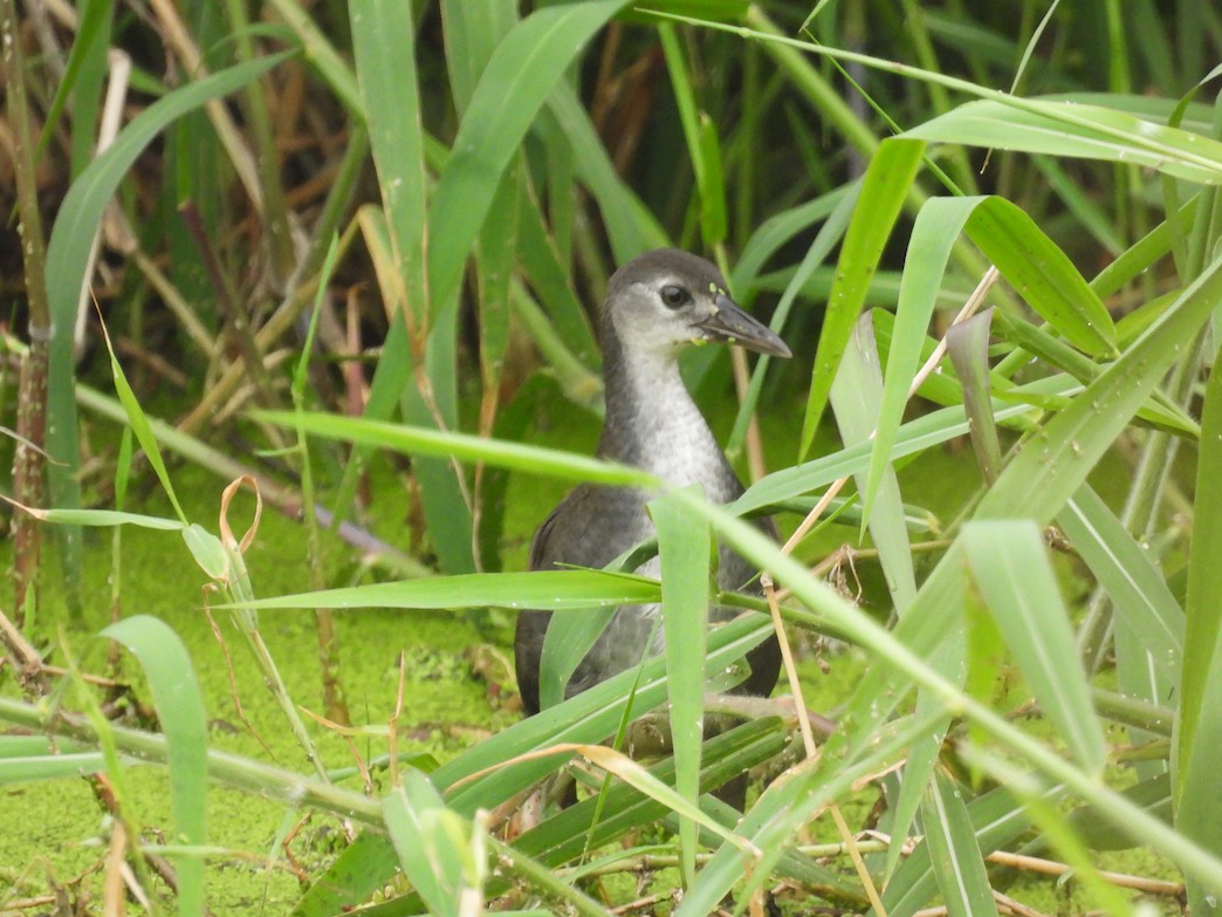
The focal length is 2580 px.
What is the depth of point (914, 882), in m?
0.892
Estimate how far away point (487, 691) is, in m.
1.213
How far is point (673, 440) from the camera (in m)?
1.104
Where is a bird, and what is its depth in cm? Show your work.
Pixel: (653, 447)
Edge pixels: (603, 679), (687, 253)
Size in the image = √((687 − 603)² + (679 − 253)²) = 434 px
Actual size ≈ 18.8 cm
Distance from the camera = focal length × actual size / size in the image = 2580 × 18.8 / 434 = 111.8 cm
